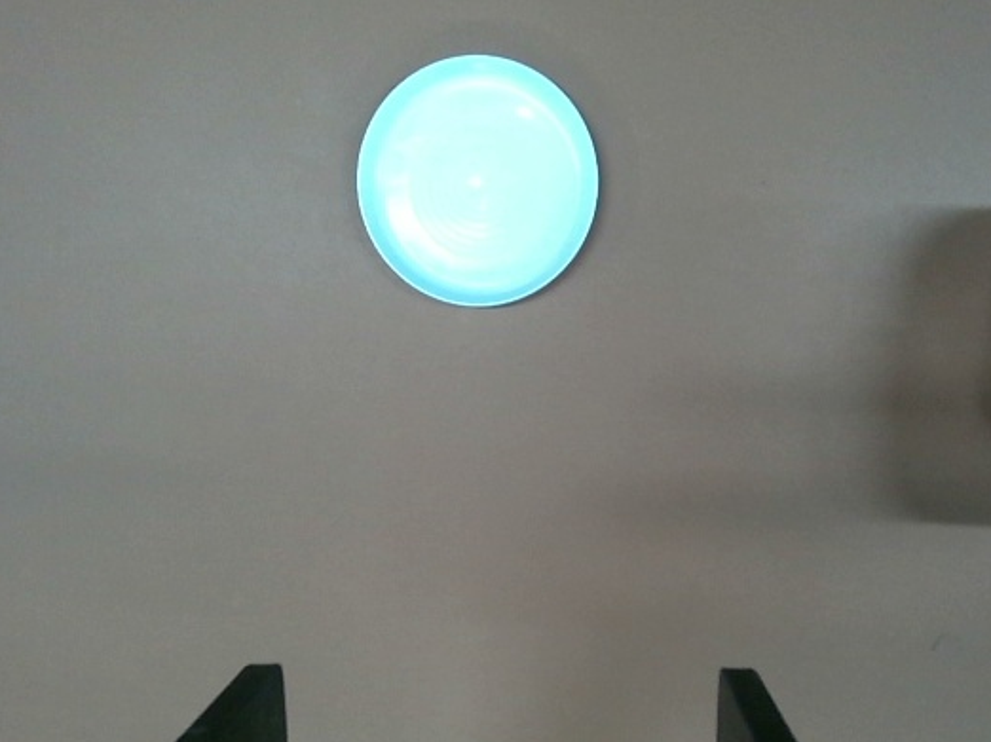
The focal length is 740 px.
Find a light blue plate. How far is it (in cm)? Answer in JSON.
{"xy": [475, 177], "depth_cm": 57.1}
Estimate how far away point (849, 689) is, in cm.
64.8
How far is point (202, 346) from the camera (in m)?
0.61
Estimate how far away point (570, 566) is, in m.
0.63
